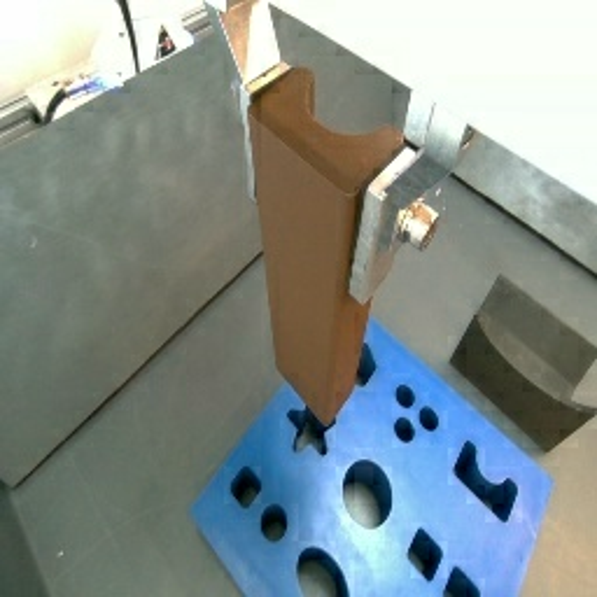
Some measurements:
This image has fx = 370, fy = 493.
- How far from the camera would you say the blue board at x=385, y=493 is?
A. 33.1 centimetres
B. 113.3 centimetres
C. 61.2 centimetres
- A. 33.1 centimetres
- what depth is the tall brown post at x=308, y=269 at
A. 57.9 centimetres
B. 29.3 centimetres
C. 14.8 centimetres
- C. 14.8 centimetres
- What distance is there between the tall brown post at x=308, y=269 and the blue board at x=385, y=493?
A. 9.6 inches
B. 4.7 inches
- A. 9.6 inches
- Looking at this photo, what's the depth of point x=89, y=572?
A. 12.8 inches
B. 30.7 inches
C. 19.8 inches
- A. 12.8 inches
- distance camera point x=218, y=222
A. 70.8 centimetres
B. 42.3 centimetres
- B. 42.3 centimetres
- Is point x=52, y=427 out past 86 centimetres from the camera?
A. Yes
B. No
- B. No
